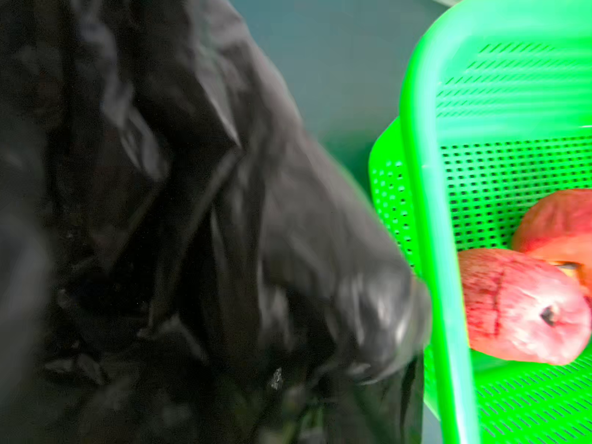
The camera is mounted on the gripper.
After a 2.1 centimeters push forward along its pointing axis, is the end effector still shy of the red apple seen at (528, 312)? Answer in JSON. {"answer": true}
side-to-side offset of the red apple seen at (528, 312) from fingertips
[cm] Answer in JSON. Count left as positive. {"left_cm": -15.2}
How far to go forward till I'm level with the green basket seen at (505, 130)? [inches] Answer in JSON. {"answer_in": 6.4}
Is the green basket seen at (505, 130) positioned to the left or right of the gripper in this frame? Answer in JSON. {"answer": "right"}
